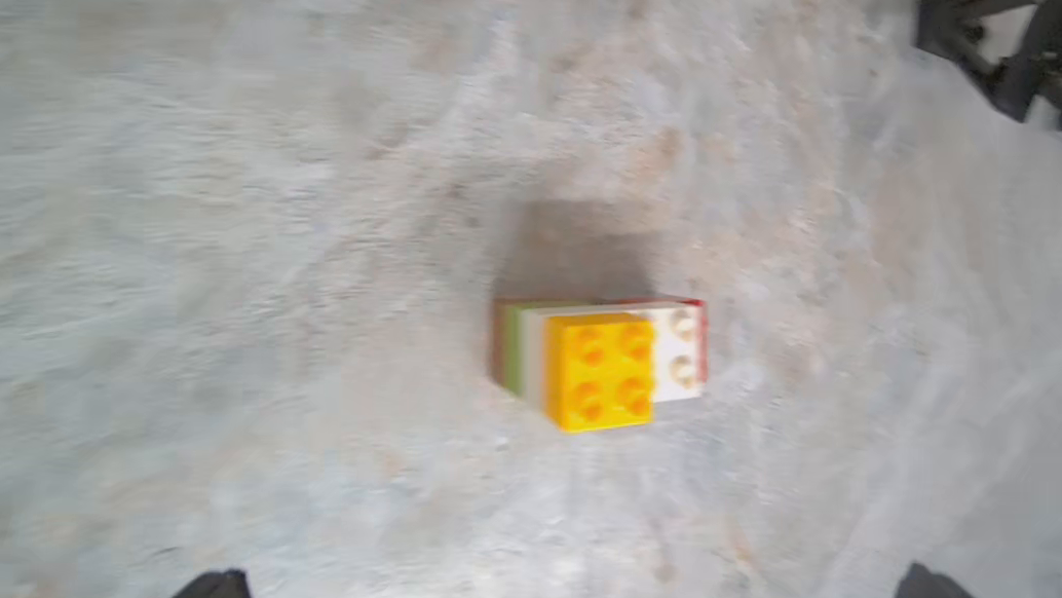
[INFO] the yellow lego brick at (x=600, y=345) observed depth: 233 mm
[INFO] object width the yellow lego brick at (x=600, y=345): 39 mm
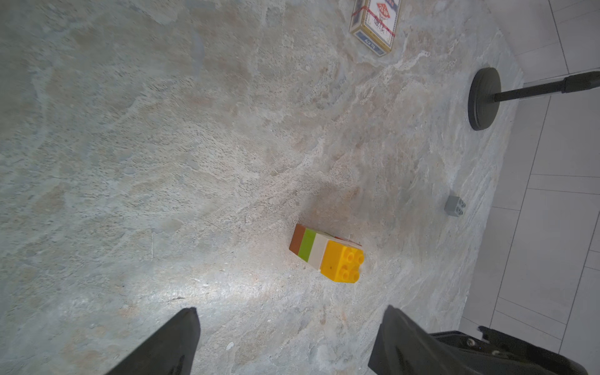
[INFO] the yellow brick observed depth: 185 mm
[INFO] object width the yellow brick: 33 mm
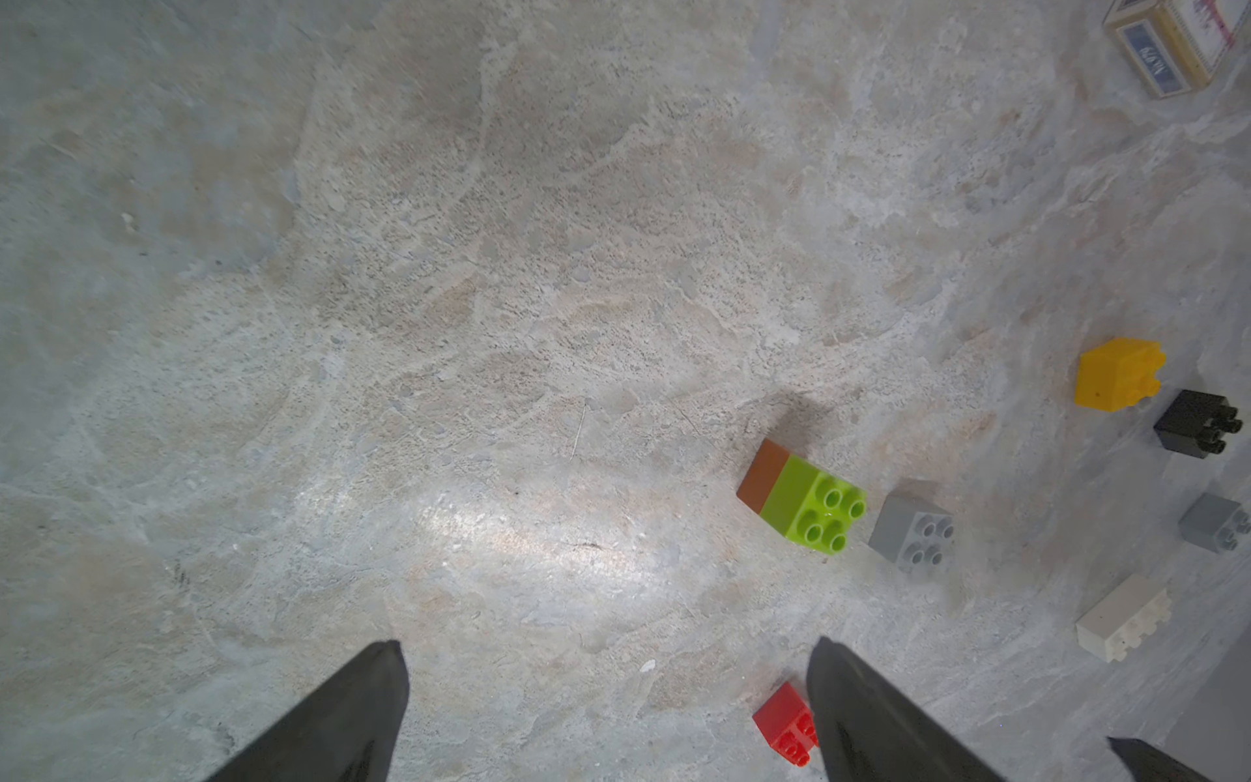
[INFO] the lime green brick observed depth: 188 mm
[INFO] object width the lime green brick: 37 mm
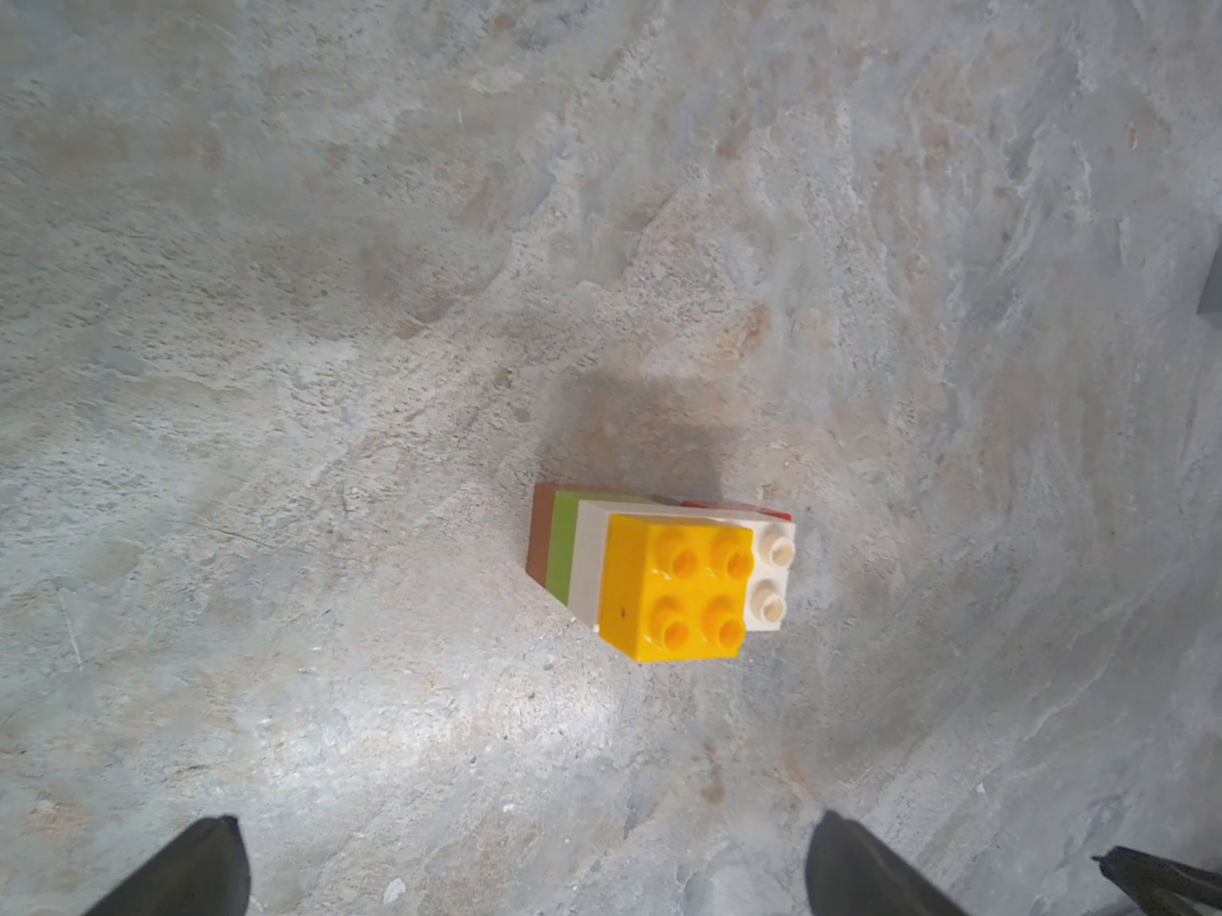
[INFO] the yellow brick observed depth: 145 mm
